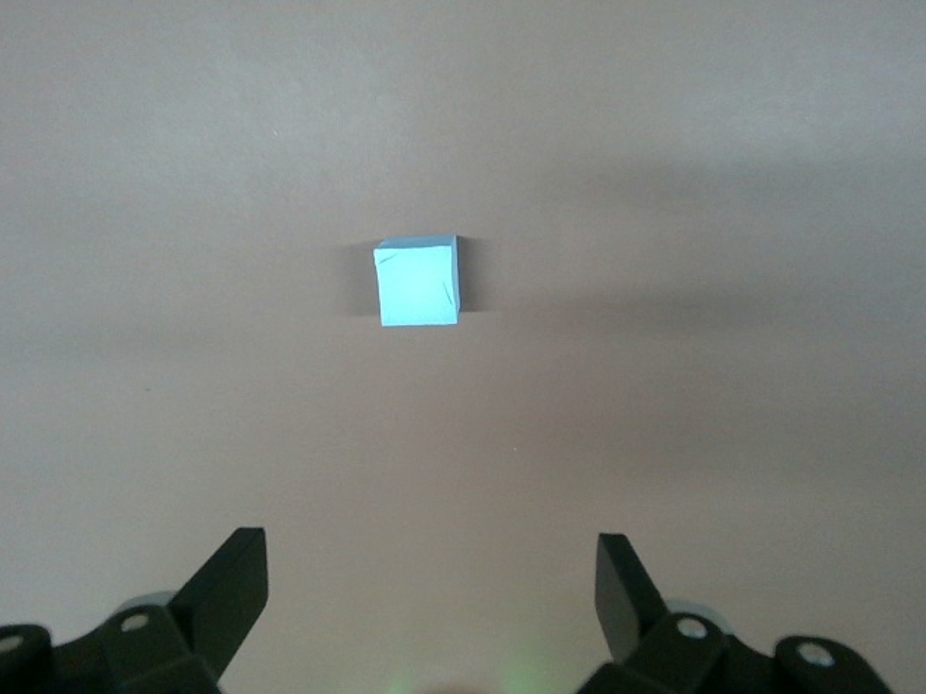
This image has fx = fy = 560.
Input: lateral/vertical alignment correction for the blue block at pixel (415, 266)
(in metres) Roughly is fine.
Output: left 0.03, up 0.10
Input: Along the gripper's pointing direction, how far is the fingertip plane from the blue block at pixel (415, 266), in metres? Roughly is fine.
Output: 0.27
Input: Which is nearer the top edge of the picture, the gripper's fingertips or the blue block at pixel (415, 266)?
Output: the blue block at pixel (415, 266)
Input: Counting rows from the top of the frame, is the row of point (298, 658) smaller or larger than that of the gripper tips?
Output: larger
